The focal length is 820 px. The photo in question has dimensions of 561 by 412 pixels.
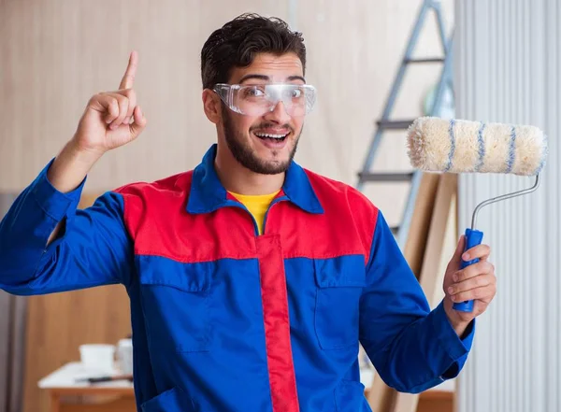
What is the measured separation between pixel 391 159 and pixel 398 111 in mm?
340

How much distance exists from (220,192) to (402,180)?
7.91 feet

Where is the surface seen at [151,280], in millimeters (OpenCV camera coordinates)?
(-281, 162, 1775)

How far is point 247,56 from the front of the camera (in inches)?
75.5

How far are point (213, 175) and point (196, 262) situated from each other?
24cm

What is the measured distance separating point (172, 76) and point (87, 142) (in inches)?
176

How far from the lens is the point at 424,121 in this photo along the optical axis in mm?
1751

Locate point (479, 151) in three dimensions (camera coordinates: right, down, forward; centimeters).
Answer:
(42, -12, 174)

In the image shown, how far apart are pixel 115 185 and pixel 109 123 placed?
4413 mm

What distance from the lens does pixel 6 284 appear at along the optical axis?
5.44 ft

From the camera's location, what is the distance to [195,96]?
5867mm

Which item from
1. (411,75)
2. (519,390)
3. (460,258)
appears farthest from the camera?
(411,75)

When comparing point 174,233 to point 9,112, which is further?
point 9,112

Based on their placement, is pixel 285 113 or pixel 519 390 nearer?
pixel 285 113

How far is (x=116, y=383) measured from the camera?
3.85 meters

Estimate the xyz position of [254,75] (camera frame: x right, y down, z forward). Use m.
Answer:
(-0.06, -0.30, 1.90)

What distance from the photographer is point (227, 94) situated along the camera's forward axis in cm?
192

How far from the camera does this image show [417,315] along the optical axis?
190 centimetres

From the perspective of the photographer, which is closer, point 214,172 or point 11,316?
point 214,172

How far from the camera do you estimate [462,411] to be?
2582 mm

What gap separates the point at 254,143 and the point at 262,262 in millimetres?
276

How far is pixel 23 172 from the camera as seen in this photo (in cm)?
590

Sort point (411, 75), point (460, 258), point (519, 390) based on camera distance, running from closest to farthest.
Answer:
point (460, 258)
point (519, 390)
point (411, 75)
